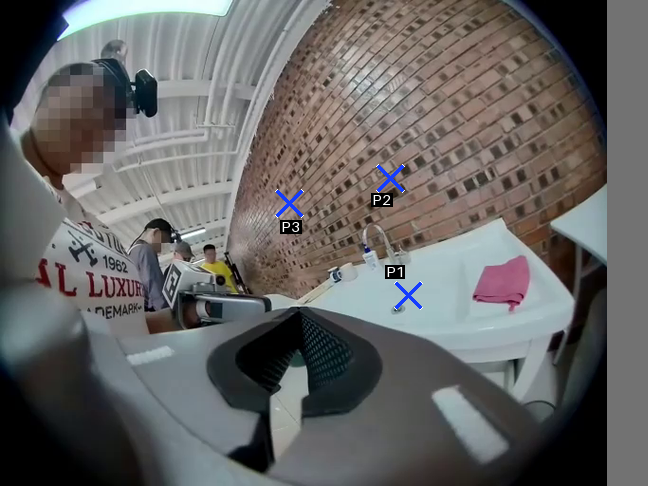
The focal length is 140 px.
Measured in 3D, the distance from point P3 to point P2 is 93 centimetres.
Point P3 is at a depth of 137 centimetres.
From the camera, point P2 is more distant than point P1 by 22 centimetres.
